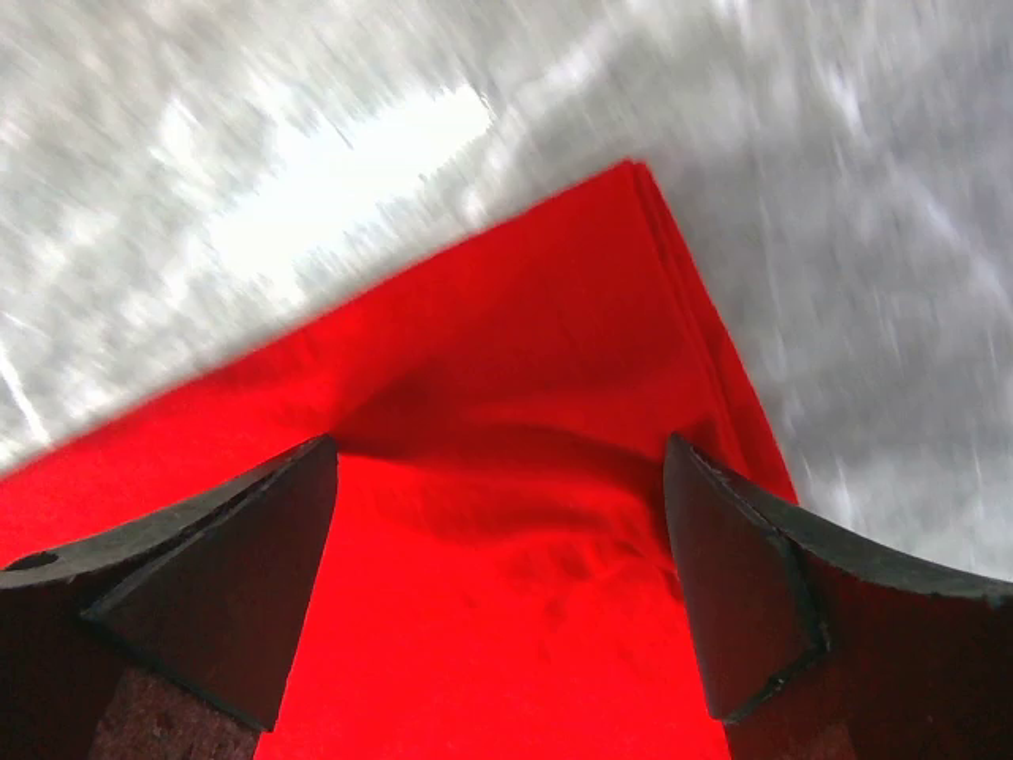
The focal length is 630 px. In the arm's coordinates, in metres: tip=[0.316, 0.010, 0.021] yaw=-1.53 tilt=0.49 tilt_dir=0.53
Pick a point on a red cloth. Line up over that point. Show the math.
Red cloth: pixel (500, 391)
Going straight down, the gripper lands at: (502, 442)
Error right in the picture ≈ 0.000 m
Error up in the picture ≈ 0.014 m
Picture right, in the arm's axes = (cos(yaw), sin(yaw)) = (cos(-1.53), sin(-1.53)) = (0.041, -0.999)
Picture up, in the arm's axes = (-sin(yaw), cos(yaw)) = (0.999, 0.041)
Move = error right × picture right + error up × picture up = 0.000 × (0.041, -0.999) + 0.014 × (0.999, 0.041) = (0.014, 0.001) m
New position = tip + move = (0.316, 0.010) + (0.014, 0.001) = (0.330, 0.011) m
Distance to move = √(0.014² + 0.001²) = 0.014 m
Already lined up (within 0.02 m)? 0.014 < 0.02, so yes
